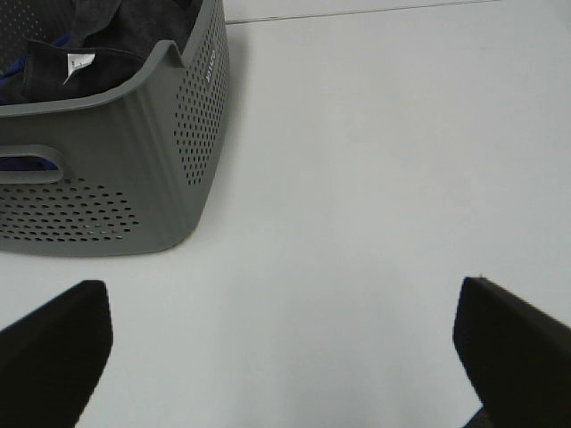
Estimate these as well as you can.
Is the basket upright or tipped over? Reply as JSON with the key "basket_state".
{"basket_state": "upright"}
Looking at this photo, what's the depth of the grey perforated basket at x=144, y=178? Roughly is fine. Don't use digits.
Thirty-four centimetres
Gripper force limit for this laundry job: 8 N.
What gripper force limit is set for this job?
8 N
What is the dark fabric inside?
a grey plastic basket
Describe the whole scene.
A grey plastic basket with small holes in its sides stands on a plain white surface at the upper left, holding dark cloth with a small white tag. Most of the white surface is bare. The dark tips of a gripper show at the lower left and lower right edges.
